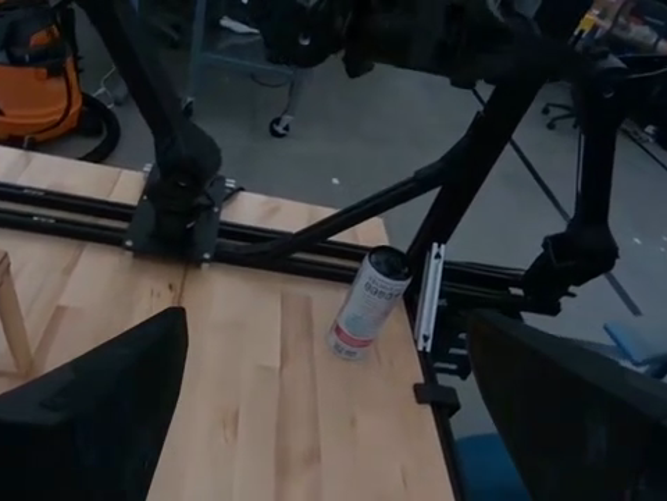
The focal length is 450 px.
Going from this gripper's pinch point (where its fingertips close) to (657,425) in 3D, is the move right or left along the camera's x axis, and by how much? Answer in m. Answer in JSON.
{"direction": "right", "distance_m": 0.042}

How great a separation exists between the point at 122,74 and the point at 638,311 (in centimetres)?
288.7

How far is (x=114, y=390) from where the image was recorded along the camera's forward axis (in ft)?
0.22

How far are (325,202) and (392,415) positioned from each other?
75.06 inches

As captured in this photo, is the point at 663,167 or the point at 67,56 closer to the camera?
the point at 67,56

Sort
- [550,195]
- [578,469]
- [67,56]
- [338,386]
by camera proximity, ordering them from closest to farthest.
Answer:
1. [578,469]
2. [338,386]
3. [67,56]
4. [550,195]

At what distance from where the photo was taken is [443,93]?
431.5cm

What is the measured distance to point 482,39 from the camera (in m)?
0.35

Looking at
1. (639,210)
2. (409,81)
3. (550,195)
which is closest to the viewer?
(550,195)

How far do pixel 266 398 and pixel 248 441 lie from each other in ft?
0.18

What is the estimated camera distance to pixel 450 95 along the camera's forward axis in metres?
4.35

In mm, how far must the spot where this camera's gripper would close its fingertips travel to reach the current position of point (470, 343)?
32

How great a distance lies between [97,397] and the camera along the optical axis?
6.1 centimetres

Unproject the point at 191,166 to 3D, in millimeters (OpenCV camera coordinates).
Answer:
(-174, -103, 538)

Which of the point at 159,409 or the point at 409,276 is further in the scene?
the point at 409,276

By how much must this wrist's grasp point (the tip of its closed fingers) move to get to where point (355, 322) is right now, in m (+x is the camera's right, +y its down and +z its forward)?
(0.024, 0.067, 0.443)

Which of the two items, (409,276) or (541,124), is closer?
(409,276)

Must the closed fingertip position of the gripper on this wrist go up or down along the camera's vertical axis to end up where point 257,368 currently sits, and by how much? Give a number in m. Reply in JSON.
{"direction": "down", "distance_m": 0.124}

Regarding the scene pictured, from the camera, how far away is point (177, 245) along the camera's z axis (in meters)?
0.62

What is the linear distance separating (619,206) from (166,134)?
153.33 inches

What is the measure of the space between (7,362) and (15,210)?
247mm

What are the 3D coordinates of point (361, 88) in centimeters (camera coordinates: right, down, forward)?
(23.0, -135.2, 380.2)

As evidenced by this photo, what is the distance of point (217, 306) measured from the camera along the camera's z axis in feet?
1.95

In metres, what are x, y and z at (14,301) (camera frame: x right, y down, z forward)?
(-0.292, 0.047, 0.387)

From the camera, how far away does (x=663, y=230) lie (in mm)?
3508

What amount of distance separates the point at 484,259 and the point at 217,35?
2.01 meters

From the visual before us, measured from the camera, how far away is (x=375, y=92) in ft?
12.50
